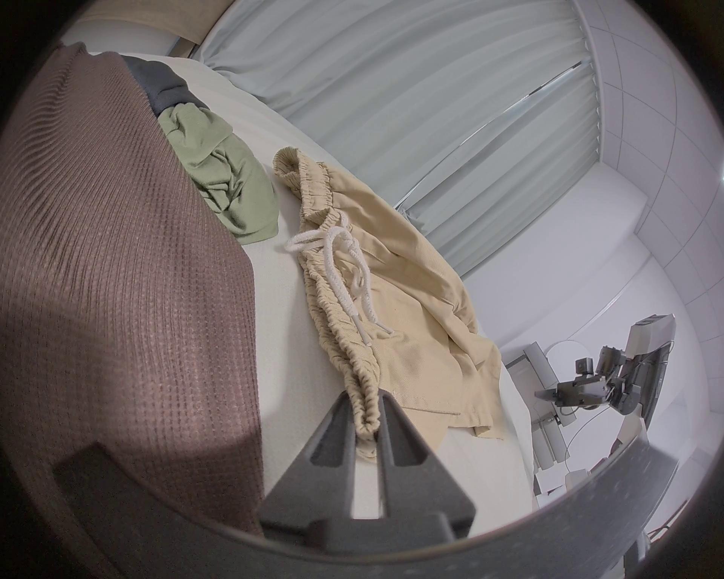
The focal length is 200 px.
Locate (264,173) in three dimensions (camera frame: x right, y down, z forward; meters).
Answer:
(-0.078, -0.094, 0.133)

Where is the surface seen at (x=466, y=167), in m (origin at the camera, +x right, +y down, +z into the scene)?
(0.724, -0.847, 1.112)

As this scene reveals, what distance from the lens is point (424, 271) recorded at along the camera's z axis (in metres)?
0.201

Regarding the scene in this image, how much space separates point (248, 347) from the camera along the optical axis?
7.4 cm

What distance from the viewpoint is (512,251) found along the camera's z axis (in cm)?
180.3

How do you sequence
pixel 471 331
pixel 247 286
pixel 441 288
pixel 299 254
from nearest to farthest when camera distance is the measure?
1. pixel 247 286
2. pixel 299 254
3. pixel 441 288
4. pixel 471 331

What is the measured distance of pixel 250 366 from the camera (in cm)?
7.1

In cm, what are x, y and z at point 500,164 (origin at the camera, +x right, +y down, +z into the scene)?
(101.9, -91.8, 108.6)

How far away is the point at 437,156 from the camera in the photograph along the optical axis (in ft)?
3.393

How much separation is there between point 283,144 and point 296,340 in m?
0.408

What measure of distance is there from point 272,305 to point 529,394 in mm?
2932

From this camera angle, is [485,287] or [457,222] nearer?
[457,222]

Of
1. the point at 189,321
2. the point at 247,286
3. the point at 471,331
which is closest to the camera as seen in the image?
the point at 189,321

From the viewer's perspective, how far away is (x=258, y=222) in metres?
0.116

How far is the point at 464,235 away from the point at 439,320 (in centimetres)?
169.8

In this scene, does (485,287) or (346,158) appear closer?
(346,158)

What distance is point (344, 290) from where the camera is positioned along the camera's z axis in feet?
0.382

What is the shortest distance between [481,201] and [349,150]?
113.4 centimetres

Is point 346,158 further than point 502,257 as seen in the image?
No

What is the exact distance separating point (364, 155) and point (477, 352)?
111.9 cm

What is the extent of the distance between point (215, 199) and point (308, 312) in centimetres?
9.2

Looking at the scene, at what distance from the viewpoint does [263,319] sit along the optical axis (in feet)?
0.321

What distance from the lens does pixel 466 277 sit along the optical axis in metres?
2.060
